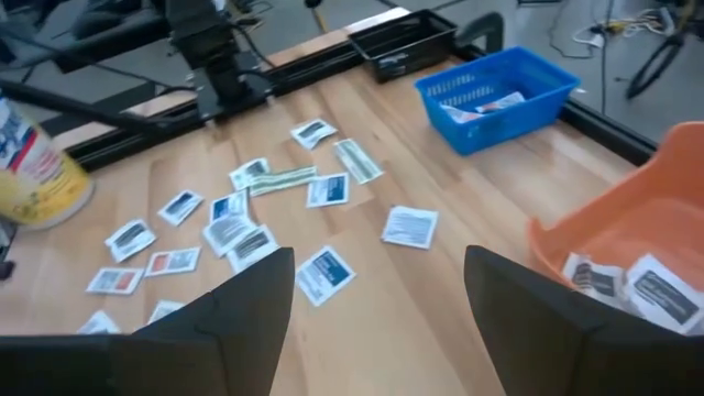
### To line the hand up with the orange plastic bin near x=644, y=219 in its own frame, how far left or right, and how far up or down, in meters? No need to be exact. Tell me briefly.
You'd move 0.26 m right and 0.07 m down.

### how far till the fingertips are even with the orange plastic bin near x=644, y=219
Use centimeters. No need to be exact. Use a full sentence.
Only counting the approach direction, the orange plastic bin near x=644, y=219 is forward of the fingertip plane by 20 cm.

